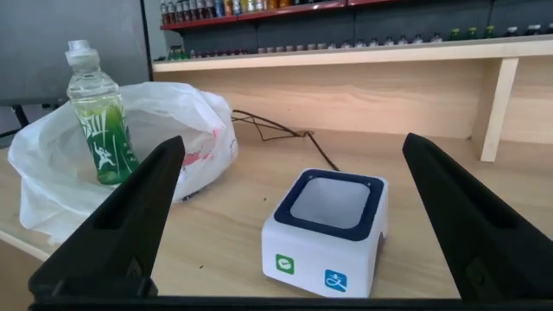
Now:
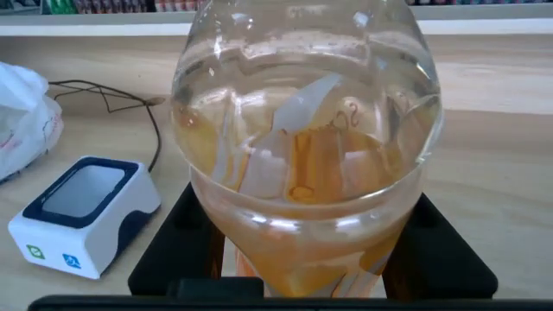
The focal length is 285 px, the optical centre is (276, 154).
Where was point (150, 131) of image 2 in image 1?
[318, 158]
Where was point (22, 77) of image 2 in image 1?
[210, 101]
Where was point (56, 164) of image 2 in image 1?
[237, 182]
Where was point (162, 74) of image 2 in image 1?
[318, 107]
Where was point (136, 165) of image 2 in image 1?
[378, 180]
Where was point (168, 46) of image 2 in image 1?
[332, 78]
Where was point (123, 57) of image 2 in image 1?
[281, 90]
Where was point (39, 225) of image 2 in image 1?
[308, 232]
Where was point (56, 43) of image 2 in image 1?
[222, 78]
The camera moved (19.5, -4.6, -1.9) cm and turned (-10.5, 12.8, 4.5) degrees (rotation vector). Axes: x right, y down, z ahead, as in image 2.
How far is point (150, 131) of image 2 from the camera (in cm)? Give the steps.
Same point in image 1: (318, 158)
Lens distortion: small
Without the rotation = (318, 158) rotated by (10.5, -12.8, -4.5) degrees = (252, 104)
Disparity in x = 252 − 150 = 102 px
Pixels from centre = 252 − 276 = -24 px
Depth = (focal length × move right − pixels from centre × move ahead) ÷ disparity = (285 × 19.5 − (-24) × (-1.9)) ÷ 102 = (5557.5 − 45.6) ÷ 102 = 5511.9 ÷ 102 = 54.0 cm
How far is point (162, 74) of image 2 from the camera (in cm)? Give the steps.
Same point in image 1: (318, 107)
Lens distortion: small
Without the rotation = (318, 107) rotated by (10.5, -12.8, -4.5) degrees = (248, 51)
Disparity in x = 248 − 162 = 86 px
Pixels from centre = 248 − 276 = -28 px
Depth = (focal length × move right − pixels from centre × move ahead) ÷ disparity = (285 × 19.5 − (-28) × (-1.9)) ÷ 86 = (5557.5 − 53.2) ÷ 86 = 5504.3 ÷ 86 = 64.0 cm
